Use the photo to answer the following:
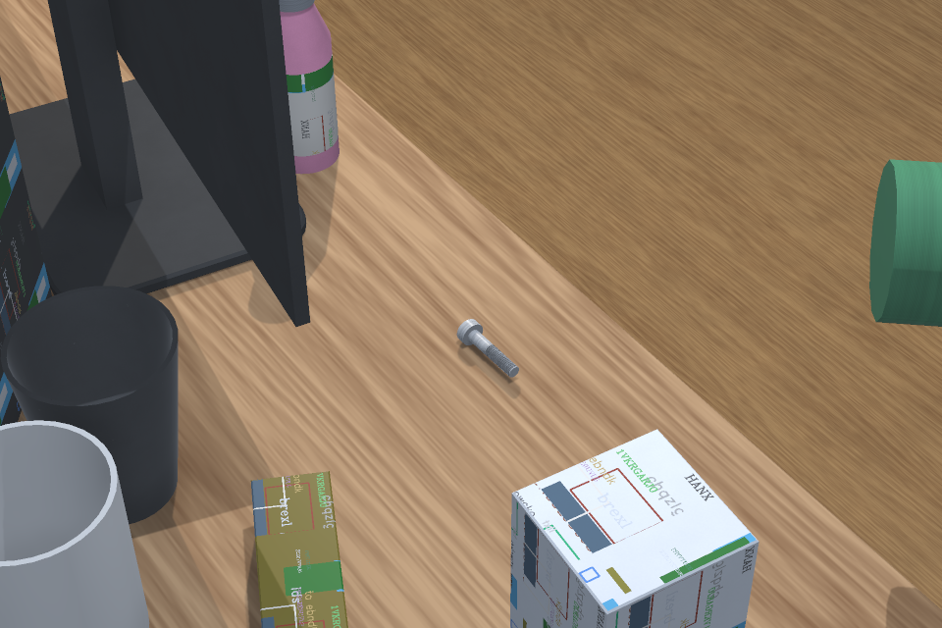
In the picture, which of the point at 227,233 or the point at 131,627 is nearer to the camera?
the point at 131,627

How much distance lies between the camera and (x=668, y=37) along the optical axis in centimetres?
280.2

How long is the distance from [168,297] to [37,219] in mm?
115

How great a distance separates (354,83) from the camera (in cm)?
271.1

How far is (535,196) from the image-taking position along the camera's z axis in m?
2.492

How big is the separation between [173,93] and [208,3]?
0.462 feet

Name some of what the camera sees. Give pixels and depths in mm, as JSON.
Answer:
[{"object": "cup", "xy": [100, 364], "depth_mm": 934}]

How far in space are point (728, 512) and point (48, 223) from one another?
588 millimetres

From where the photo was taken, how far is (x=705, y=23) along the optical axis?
2.834m

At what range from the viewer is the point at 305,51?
109.1cm

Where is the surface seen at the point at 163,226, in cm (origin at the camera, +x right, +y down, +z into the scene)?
(-20.0, -5.7, 109.9)

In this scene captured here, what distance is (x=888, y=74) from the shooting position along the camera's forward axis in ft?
8.921

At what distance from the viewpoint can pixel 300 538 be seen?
2.851 feet

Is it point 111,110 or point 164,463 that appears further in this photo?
point 111,110

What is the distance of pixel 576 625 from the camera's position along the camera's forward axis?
26.43 inches

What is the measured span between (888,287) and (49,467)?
42.1 centimetres

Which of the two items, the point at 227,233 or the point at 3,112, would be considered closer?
the point at 3,112

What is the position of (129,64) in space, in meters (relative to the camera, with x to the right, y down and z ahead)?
(-0.208, -0.152, 1.029)
